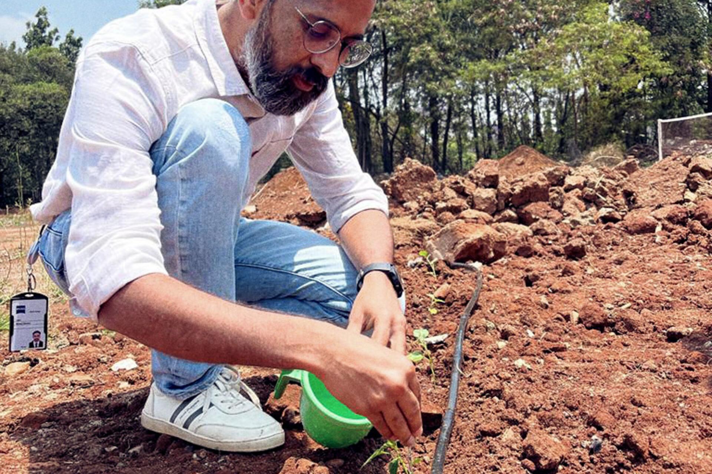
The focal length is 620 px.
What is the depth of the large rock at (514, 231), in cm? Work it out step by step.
Edges: (494, 228), (532, 231)
Real size ≈ 24.9 cm
Size in the image = √((532 − 494)² + (231 − 228)²) = 38 px
Depth = focal length × real size ÷ size in the image = 620 × 24.9 ÷ 38 = 406.3 cm
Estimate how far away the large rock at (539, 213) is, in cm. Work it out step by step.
Edges: (518, 217), (561, 212)
Real size ≈ 30.7 cm
Size in the image = √((561 − 518)² + (217 − 212)²) = 43 px
Depth = focal length × real size ÷ size in the image = 620 × 30.7 ÷ 43 = 442.7 cm
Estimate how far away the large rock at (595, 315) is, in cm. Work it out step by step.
Edges: (578, 317), (608, 317)
Real size ≈ 12.1 cm
Size in the image = 608 − 578 = 30 px
Depth = focal length × real size ÷ size in the image = 620 × 12.1 ÷ 30 = 250.1 cm
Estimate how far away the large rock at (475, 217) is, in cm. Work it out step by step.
Edges: (458, 214), (493, 219)
Real size ≈ 24.1 cm
Size in the image = √((493 − 458)² + (219 − 214)²) = 35 px
Depth = focal length × real size ÷ size in the image = 620 × 24.1 ÷ 35 = 426.9 cm
